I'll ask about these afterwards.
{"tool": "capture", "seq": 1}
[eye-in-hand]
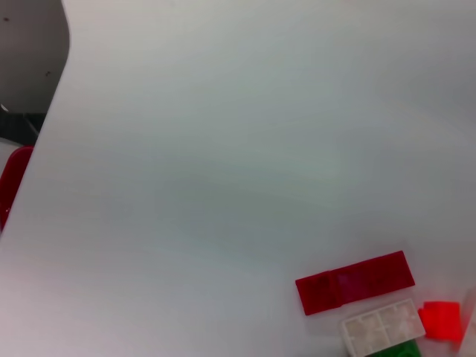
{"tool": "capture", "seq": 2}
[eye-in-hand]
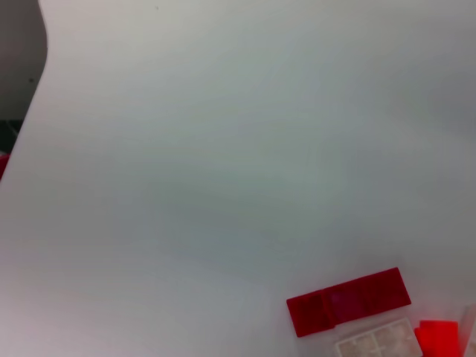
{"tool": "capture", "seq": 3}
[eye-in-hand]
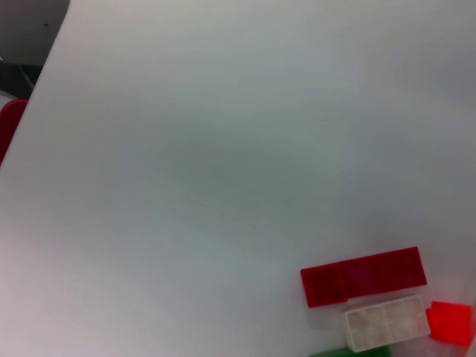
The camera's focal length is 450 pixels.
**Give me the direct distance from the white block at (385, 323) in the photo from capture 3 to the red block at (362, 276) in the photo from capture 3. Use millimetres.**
20 millimetres

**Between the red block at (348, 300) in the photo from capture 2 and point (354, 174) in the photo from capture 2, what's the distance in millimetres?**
58 millimetres

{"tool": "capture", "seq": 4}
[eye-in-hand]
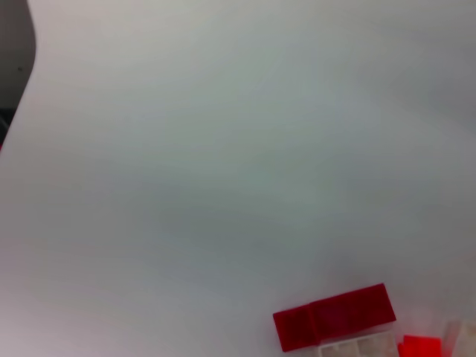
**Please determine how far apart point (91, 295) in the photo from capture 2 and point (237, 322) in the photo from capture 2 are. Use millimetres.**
63 millimetres

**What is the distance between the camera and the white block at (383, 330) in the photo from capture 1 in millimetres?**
192 millimetres

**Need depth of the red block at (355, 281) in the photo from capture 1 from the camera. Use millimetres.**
199 millimetres

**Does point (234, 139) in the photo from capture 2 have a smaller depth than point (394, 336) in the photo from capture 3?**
No

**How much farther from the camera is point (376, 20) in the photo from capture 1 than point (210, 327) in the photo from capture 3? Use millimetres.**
53 millimetres

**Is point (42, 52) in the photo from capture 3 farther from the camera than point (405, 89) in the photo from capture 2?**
Yes

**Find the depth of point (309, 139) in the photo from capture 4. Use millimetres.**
215 millimetres

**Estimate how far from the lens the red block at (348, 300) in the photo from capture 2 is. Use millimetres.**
189 millimetres

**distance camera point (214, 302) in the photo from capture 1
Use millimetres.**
203 millimetres

